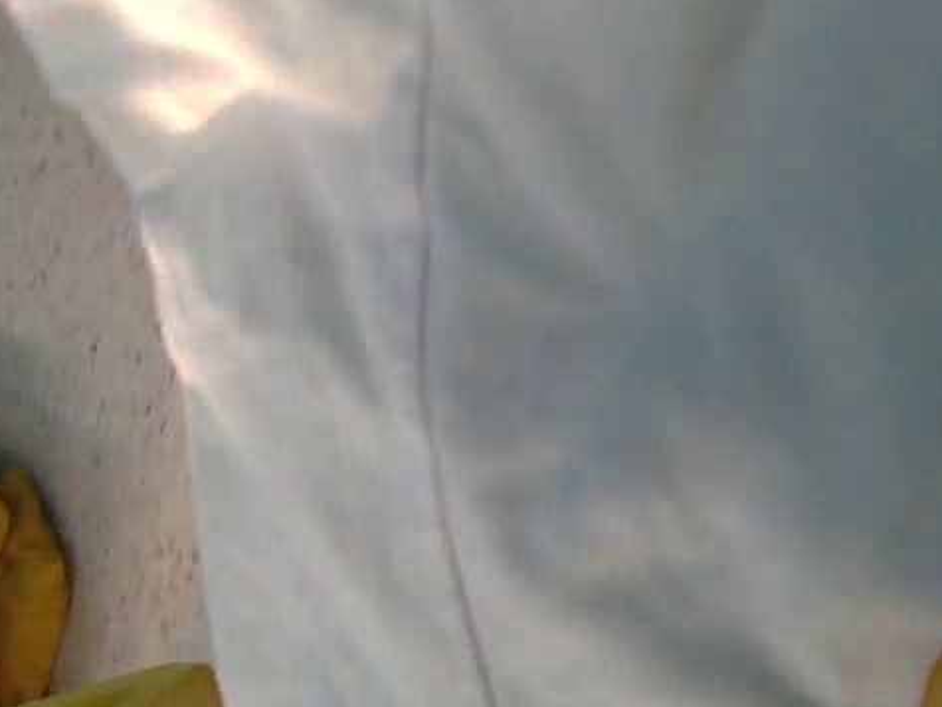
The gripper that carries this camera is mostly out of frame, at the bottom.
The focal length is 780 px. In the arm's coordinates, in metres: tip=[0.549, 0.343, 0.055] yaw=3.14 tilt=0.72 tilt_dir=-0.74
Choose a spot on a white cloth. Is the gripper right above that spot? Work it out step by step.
White cloth: at (677, 315)
Spot straight below the gripper: (688, 633)
Error right in the picture ≈ 0.000 m
Error up in the picture ≈ 0.049 m
Picture right, in the arm's axes = (cos(yaw), sin(yaw)) = (cos(3.14), sin(3.14)) = (-1.000, 0.002)
Picture up, in the arm's axes = (-sin(yaw), cos(yaw)) = (-0.002, -1.000)
Move = error right * picture right + error up * picture up = 0.000 * (-1.000, 0.002) + 0.049 * (-0.002, -1.000) = (0.000, -0.049) m
Target = tip + move = (0.549, 0.343) + (0.000, -0.049) = (0.549, 0.294) m
Length of the move = sqrt(0.000^2 + (-0.049)^2) = 0.049 m
Lined up (within 0.02 m)? 0.049 >= 0.02, so no
